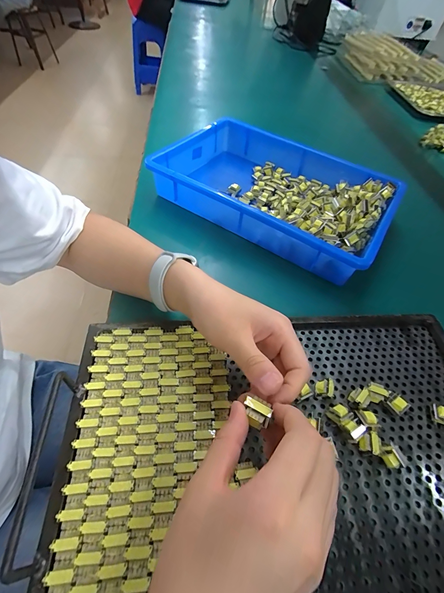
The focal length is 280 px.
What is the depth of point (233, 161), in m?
0.443
